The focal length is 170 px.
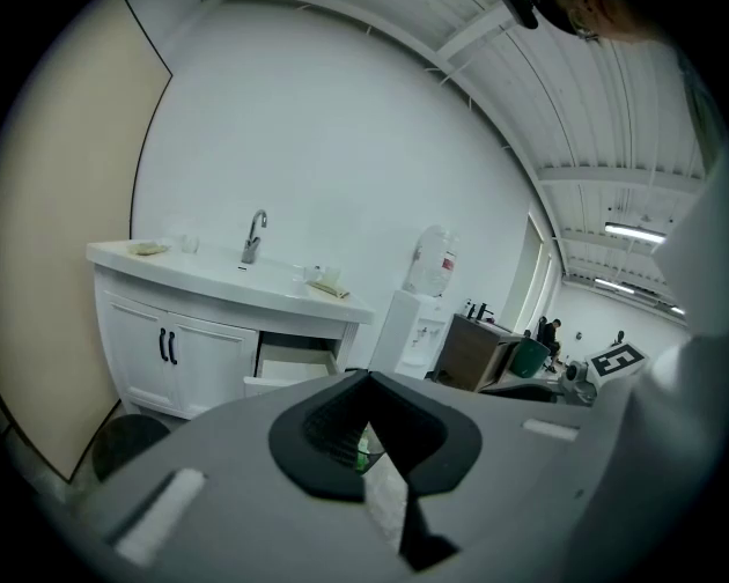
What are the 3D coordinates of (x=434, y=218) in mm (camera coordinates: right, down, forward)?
(500, -525, 1140)

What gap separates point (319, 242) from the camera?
0.904 meters

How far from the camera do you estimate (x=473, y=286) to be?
1.509m

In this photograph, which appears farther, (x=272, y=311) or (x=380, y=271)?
(x=380, y=271)

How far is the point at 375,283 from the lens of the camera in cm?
109.2

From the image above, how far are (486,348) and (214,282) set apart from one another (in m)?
1.676

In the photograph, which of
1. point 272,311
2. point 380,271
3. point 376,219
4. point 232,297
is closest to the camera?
point 232,297

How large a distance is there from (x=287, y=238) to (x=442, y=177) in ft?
3.771

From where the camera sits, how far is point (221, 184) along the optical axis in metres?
0.628

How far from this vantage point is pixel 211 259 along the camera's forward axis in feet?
1.991

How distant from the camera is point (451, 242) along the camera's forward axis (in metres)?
1.000

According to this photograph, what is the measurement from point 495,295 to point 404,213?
157.3cm

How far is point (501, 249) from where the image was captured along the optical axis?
1.596 m

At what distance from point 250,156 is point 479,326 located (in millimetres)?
1924

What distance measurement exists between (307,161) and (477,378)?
193.0cm

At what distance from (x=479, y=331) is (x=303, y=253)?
1.451 metres

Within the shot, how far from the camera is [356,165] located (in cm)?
85.6

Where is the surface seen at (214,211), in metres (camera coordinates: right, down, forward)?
(-0.735, -0.392, 0.654)

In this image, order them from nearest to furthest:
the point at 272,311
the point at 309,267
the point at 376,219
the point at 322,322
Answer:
the point at 272,311 → the point at 322,322 → the point at 309,267 → the point at 376,219

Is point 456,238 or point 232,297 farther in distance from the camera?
point 456,238

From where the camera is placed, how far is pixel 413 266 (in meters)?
1.121

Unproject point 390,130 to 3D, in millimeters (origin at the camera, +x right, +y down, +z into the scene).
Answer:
(162, -1015, 853)

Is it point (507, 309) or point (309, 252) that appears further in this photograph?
point (507, 309)
